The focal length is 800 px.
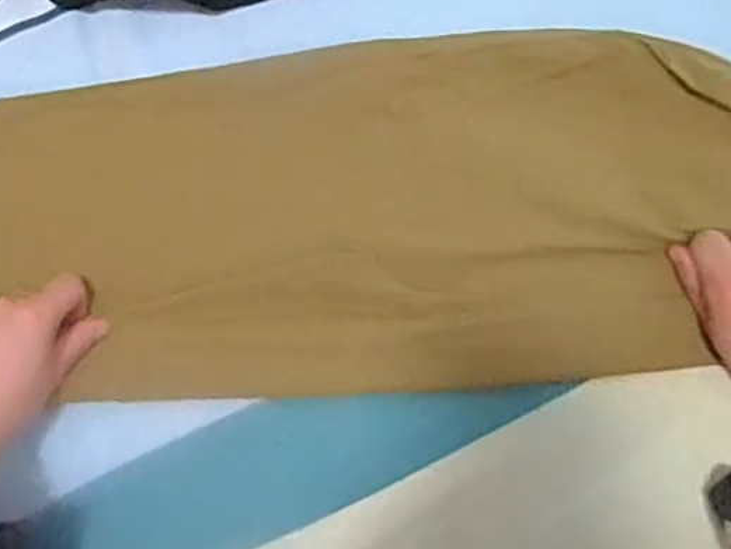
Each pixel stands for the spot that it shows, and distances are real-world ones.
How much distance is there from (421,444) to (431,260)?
109 mm

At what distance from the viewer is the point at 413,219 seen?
505 millimetres

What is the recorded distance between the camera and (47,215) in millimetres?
484

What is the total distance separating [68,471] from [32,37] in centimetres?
27.7

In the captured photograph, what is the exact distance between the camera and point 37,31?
49.4 cm

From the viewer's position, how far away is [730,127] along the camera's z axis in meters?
0.506

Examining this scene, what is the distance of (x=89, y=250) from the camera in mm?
493

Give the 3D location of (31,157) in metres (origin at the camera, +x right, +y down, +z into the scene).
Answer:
(-0.211, -0.073, 0.477)

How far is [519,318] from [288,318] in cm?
14.5

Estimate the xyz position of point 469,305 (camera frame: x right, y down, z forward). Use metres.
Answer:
(0.062, 0.016, 0.521)

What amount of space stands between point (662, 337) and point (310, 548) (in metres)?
0.250

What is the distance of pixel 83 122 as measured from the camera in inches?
18.75

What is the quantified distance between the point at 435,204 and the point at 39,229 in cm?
25.0

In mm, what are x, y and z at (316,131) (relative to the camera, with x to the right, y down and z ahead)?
(-31, -92, 497)

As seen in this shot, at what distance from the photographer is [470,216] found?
510 mm

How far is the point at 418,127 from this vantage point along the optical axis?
1.622 feet

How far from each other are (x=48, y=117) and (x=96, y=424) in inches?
7.54

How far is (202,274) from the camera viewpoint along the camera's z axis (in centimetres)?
50.8
